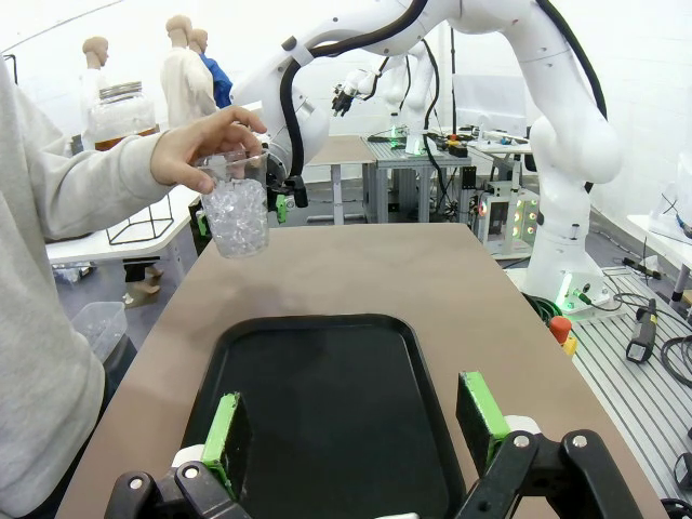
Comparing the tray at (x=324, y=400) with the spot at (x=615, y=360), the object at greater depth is the spot at (x=615, y=360).
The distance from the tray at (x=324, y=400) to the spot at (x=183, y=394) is 17.4 centimetres.
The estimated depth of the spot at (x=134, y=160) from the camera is 38.7 centimetres.
